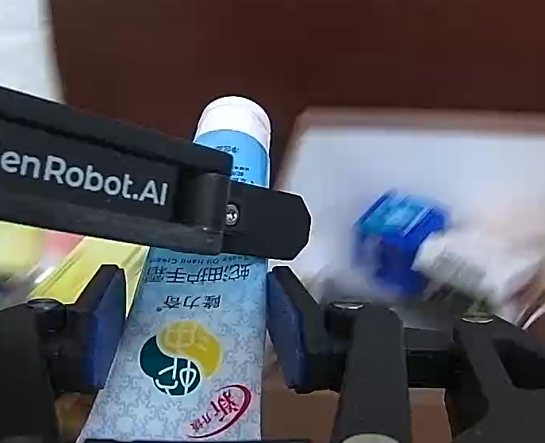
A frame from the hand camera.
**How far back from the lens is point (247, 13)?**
Point (247, 13) sits about 43.5 centimeters away.

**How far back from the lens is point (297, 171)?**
Point (297, 171) sits about 44.2 centimeters away.

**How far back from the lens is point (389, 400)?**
Point (389, 400) sits about 7.3 centimeters away.

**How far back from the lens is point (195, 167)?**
Point (195, 167) sits about 9.8 centimeters away.

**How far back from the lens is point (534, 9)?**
Point (534, 9) sits about 39.4 centimeters away.

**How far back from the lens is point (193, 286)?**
Point (193, 286) sits about 13.2 centimeters away.

